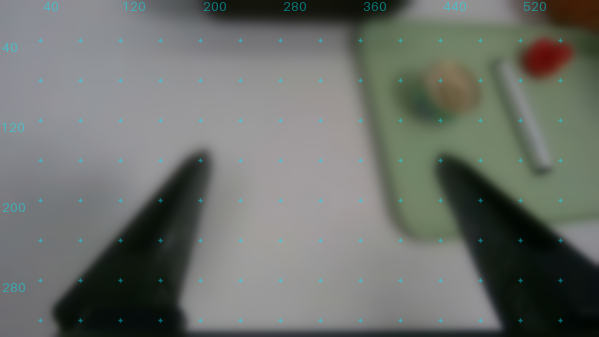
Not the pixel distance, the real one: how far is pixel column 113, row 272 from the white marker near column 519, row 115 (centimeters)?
Approximately 42.7 cm
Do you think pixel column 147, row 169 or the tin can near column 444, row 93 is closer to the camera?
Pixel column 147, row 169
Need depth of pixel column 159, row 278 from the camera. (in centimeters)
Approximately 7.5 cm
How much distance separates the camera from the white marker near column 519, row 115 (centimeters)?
Approximately 35.5 cm
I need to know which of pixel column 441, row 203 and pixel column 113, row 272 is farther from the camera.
Pixel column 441, row 203
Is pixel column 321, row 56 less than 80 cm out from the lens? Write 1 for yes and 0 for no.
1
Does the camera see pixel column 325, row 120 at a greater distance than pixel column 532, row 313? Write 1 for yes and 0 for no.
1
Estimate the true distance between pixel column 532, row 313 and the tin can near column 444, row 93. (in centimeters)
Approximately 28.3 cm
